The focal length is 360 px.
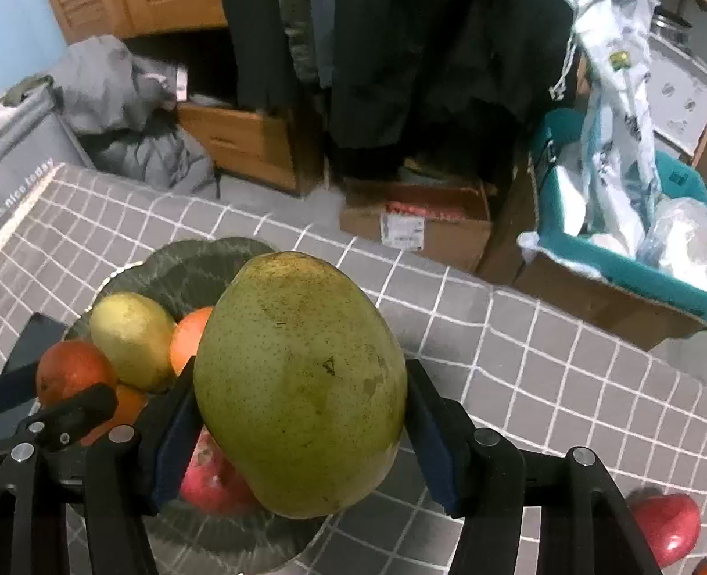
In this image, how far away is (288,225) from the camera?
0.999 ft

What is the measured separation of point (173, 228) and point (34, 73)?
3.192 feet

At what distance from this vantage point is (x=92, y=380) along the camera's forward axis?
0.427 feet

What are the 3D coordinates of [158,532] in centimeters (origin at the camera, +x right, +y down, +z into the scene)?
(-13.3, 18.3, 18.8)

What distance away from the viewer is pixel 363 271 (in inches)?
10.99

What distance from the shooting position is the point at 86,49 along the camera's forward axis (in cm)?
47.0

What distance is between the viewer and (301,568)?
0.173m

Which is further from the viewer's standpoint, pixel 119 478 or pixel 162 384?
pixel 162 384

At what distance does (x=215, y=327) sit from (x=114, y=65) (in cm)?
75.0

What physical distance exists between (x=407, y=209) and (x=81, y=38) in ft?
3.294

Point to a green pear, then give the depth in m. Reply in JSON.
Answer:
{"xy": [299, 385], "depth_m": 0.080}

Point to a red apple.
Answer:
(668, 527)

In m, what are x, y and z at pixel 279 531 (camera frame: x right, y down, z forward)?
(-0.042, 0.160, 0.192)

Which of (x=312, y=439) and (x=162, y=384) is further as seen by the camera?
(x=162, y=384)

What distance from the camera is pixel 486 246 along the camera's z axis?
24.36 inches

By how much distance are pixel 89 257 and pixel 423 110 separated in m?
0.504

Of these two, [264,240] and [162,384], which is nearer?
[162,384]

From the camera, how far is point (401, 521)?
0.597 ft

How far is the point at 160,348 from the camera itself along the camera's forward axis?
0.216 m
